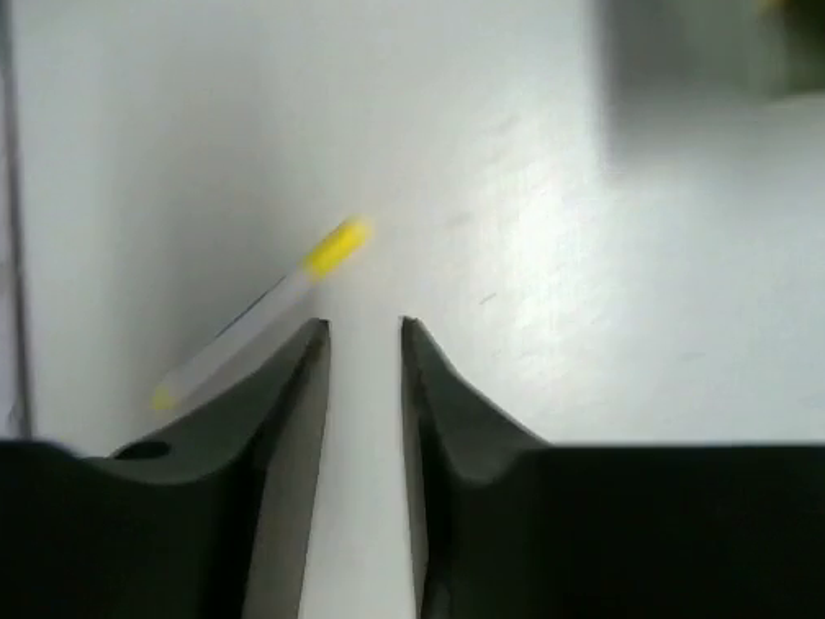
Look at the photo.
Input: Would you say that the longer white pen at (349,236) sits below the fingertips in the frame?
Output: no
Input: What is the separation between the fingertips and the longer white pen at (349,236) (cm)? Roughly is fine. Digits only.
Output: 14
